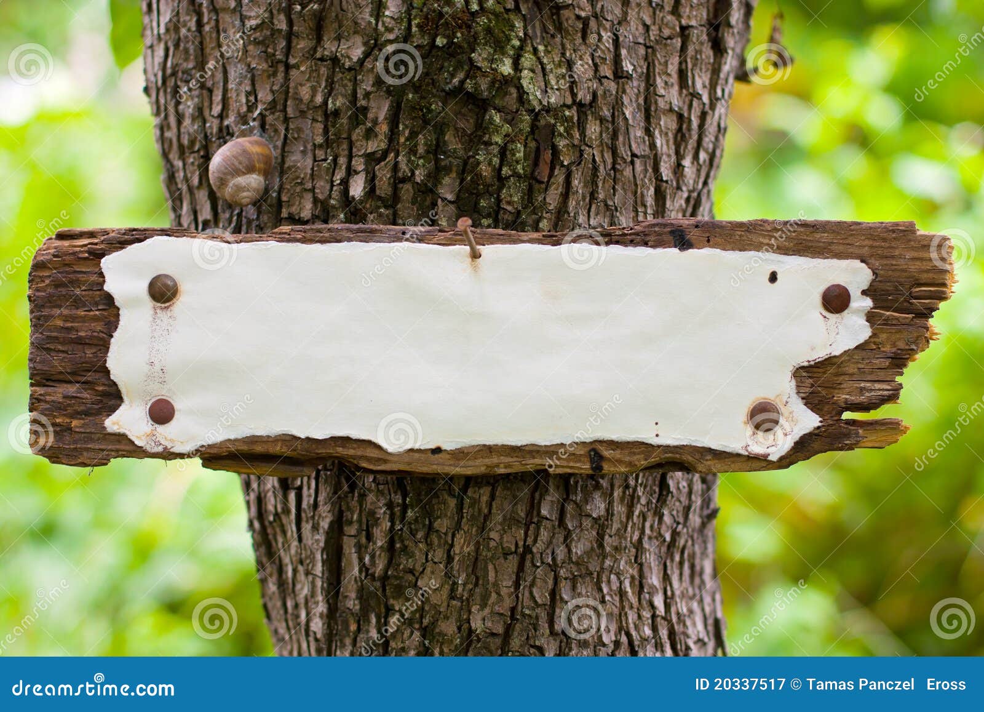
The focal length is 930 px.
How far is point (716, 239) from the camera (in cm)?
45.0
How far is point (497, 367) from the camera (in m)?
0.44
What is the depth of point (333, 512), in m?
0.51
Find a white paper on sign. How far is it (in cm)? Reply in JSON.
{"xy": [468, 343], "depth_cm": 44.0}
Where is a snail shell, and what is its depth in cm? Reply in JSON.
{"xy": [241, 170], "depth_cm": 48.2}
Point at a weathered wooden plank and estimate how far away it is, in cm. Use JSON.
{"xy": [821, 385], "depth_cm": 45.3}
